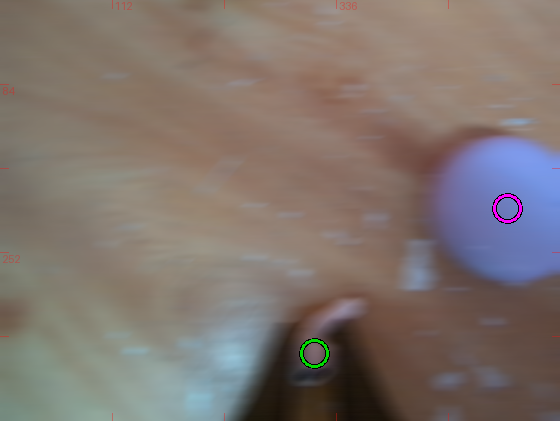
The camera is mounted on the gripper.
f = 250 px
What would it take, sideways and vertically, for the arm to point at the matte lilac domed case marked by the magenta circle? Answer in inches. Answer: right 2.6, up 1.8
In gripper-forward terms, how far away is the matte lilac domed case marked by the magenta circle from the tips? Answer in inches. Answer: 0.4
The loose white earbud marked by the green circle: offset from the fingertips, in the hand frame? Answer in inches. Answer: right 0.0, down 0.2, back 0.1
